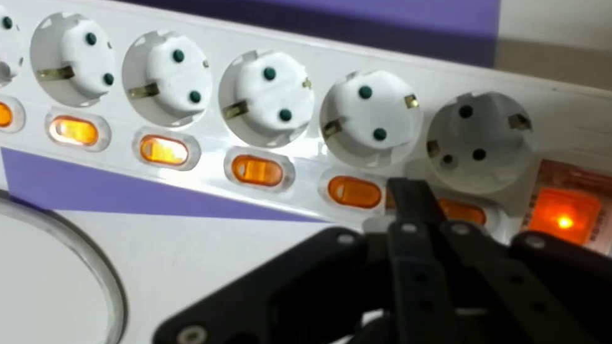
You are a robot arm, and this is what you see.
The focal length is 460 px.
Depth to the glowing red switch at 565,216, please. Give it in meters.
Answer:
approx. 0.171m
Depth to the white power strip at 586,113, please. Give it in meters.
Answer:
approx. 0.157m
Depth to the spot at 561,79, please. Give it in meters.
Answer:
approx. 0.192m
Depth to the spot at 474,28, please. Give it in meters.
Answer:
approx. 0.194m
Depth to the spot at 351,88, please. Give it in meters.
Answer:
approx. 0.186m
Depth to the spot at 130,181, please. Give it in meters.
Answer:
approx. 0.250m
